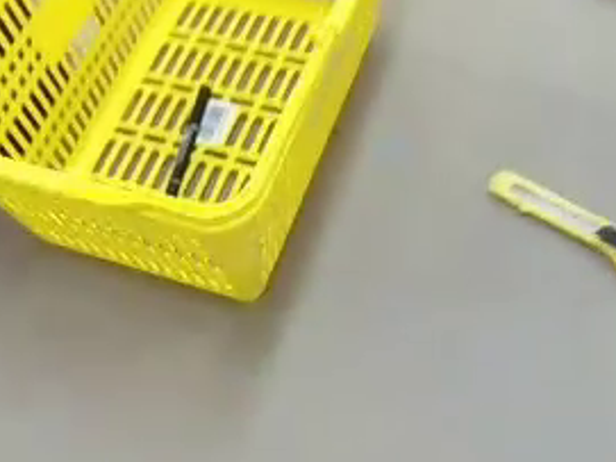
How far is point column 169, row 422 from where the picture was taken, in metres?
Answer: Approximately 0.554 m.
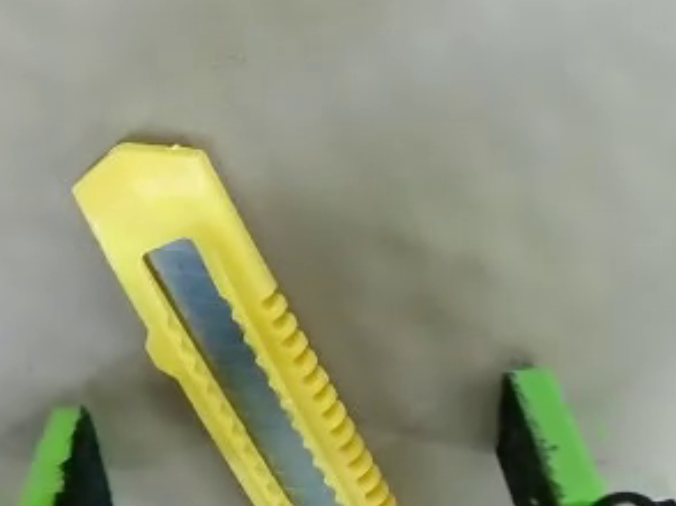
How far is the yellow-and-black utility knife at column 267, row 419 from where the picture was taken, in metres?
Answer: Approximately 0.145 m.
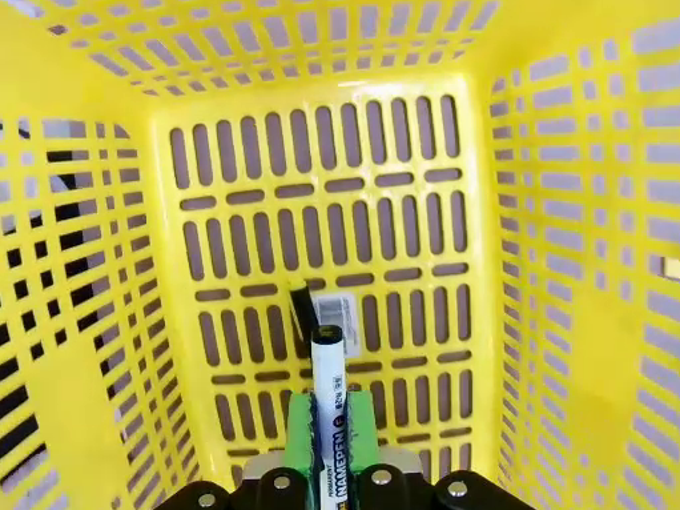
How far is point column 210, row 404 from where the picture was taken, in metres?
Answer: Approximately 0.283 m.
